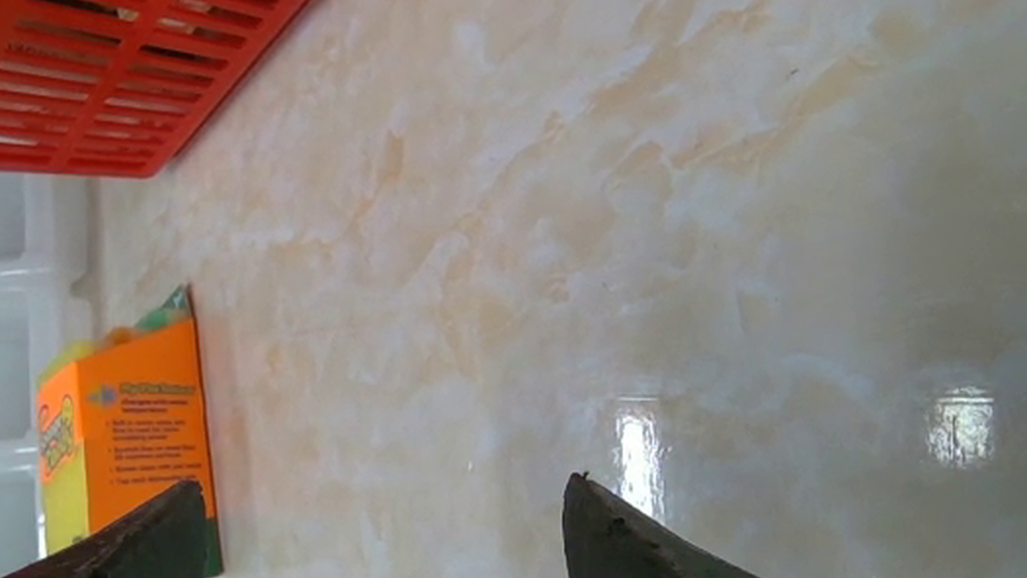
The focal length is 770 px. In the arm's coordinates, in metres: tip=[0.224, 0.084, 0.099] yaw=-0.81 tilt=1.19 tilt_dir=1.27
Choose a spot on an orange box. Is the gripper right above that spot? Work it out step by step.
Orange box: pixel (122, 412)
Where the gripper would land: (649, 481)
Offset right in the image: about -0.261 m
Offset up in the image: about 0.025 m
Image right, in the arm's axes = (cos(yaw), sin(yaw)) = (cos(-0.81), sin(-0.81)) = (0.689, -0.724)
Image up, in the arm's axes = (-sin(yaw), cos(yaw)) = (0.724, 0.689)
Move = offset right * image right + offset up * image up = -0.261 * (0.689, -0.724) + 0.025 * (0.724, 0.689) = (-0.162, 0.206) m
New position = tip + move = (0.224, 0.084) + (-0.162, 0.206) = (0.062, 0.290) m
Length of the move = sqrt((-0.162)^2 + 0.206^2) = 0.262 m
Lined up (within 0.02 m)? 0.262 >= 0.02, so no
